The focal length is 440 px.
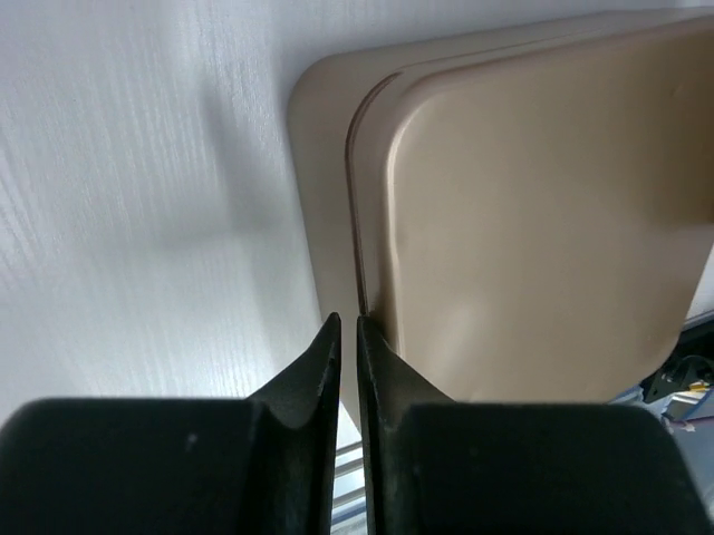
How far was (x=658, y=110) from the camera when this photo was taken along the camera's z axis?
14.9cm

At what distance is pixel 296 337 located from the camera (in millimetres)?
207

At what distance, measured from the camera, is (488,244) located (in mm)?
138

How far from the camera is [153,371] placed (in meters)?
0.183

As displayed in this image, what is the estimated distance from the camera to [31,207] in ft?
0.454

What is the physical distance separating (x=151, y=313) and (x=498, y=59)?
0.150 meters

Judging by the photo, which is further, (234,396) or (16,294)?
(234,396)

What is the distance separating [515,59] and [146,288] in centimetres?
14.7

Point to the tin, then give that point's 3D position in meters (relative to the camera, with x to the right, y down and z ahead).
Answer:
(536, 223), at (0.059, -0.015, 0.144)

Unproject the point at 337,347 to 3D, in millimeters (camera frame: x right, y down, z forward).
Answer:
(-5, 20, 116)

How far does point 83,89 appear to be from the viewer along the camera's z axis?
5.14 inches

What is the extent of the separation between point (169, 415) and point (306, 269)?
159 millimetres

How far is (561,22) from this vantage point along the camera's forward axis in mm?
173

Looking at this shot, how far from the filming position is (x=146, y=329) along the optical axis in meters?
0.173

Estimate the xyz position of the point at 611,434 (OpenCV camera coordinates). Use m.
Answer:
(0.019, 0.012, 0.033)

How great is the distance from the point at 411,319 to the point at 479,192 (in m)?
0.043

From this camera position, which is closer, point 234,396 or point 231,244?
point 231,244

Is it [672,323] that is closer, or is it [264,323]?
[264,323]
